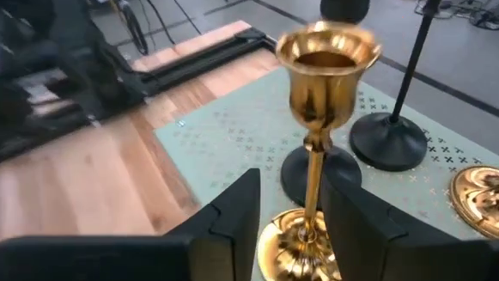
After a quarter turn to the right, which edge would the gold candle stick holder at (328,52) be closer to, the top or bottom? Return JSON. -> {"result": "bottom"}
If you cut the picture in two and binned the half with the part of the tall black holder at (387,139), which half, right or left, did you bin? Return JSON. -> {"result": "right"}
